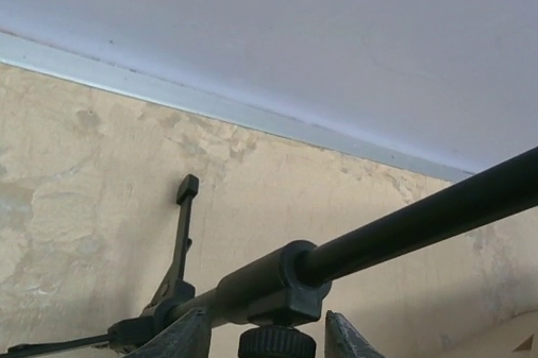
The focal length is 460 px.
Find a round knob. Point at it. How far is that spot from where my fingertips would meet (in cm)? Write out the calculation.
Where the fingertips would meet: at (267, 321), depth ≈ 14.8 cm
Round knob: at (276, 350), depth ≈ 12.3 cm
Forward = object depth - fingertip depth = 12.3 - 14.8 = -2.5 cm
Right of the fingertips ≈ 0.4 cm
Down from the fingertips ≈ 0.4 cm
Distance = √(forward² + right² + down²) = √((-2.5)² + 0.4² + 0.4²) = 2.6 cm
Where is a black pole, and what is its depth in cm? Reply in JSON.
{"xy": [516, 184], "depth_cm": 8.2}
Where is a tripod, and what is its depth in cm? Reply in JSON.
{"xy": [180, 236], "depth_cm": 26.8}
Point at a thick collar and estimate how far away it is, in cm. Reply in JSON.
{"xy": [270, 285], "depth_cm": 13.1}
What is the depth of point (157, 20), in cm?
28.4
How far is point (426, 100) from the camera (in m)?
0.420
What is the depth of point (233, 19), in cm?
29.2
